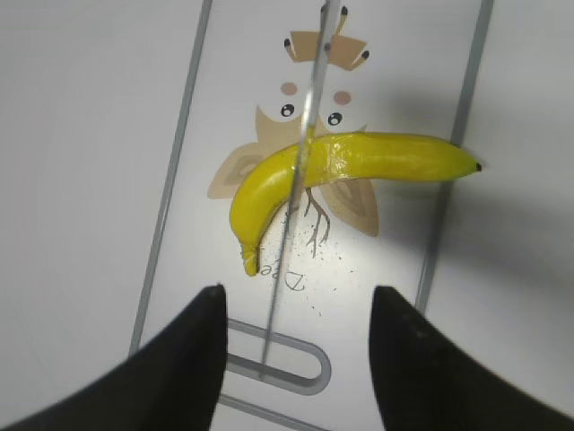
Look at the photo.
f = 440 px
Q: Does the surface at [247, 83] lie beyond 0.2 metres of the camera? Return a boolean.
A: True
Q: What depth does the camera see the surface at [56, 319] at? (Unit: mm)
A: 405 millimetres
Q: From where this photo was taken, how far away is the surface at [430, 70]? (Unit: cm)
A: 32.0 centimetres
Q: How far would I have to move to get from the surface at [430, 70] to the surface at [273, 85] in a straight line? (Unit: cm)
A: 11.7 centimetres
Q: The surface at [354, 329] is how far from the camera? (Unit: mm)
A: 340 millimetres
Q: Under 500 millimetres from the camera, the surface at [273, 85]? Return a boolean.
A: True
